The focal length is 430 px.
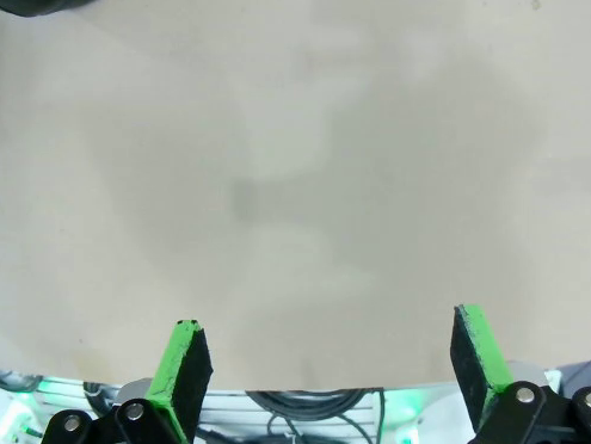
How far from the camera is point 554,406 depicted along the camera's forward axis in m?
0.082

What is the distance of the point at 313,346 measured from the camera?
0.305m

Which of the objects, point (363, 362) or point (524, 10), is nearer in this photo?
point (524, 10)

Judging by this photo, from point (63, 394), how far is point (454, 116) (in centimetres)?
70.5

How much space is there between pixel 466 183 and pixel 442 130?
35mm

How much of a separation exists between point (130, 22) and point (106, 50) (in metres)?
0.025

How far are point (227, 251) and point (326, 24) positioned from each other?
15.5 cm

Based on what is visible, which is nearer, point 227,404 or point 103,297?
point 103,297

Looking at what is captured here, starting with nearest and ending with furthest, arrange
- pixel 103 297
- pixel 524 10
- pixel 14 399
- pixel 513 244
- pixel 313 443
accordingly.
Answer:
1. pixel 524 10
2. pixel 513 244
3. pixel 103 297
4. pixel 313 443
5. pixel 14 399

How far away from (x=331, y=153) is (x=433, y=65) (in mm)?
77

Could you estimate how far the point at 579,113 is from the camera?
0.211 m

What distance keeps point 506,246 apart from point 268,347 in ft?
0.601

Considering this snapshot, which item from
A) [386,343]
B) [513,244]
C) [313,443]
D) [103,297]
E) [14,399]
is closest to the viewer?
[513,244]

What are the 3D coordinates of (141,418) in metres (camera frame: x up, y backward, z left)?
(-0.045, -0.089, 0.036)

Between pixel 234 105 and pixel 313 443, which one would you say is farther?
pixel 313 443

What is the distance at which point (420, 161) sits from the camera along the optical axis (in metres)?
0.240

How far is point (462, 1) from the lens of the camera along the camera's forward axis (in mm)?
200

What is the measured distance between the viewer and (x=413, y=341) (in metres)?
0.291

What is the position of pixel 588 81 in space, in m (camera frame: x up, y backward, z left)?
(0.083, -0.202, -0.170)

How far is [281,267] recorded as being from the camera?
0.926ft

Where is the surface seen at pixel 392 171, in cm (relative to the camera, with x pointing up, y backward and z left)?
(3.0, -24.5, -5.6)

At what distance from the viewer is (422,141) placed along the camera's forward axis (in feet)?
0.772

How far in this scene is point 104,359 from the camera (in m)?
0.350
